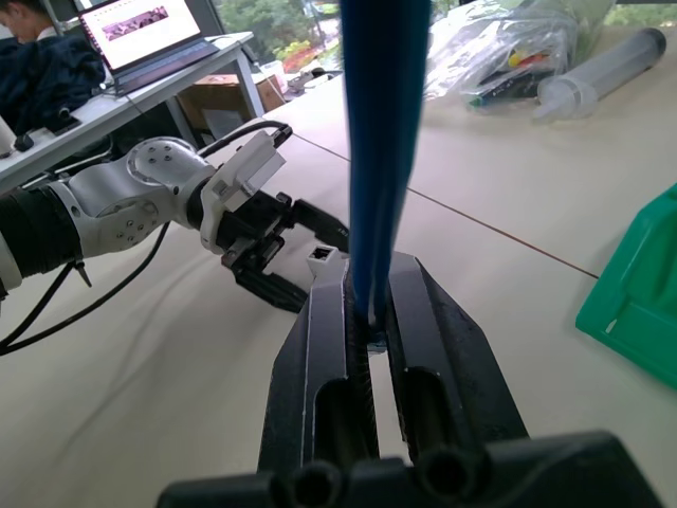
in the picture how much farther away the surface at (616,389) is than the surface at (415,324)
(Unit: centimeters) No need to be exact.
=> Roughly 15 cm.
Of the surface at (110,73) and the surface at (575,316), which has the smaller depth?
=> the surface at (575,316)
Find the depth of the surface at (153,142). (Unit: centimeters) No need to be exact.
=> Somewhere near 34 cm.
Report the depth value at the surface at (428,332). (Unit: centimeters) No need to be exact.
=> The camera is 7 cm from the surface at (428,332).
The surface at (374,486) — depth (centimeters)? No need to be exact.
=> The depth is 5 cm.
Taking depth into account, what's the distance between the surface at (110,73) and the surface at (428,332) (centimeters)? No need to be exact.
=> It comes to 150 cm.
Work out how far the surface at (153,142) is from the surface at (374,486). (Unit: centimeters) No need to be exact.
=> Estimated: 34 cm.
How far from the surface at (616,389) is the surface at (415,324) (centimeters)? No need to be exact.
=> That's roughly 21 cm.
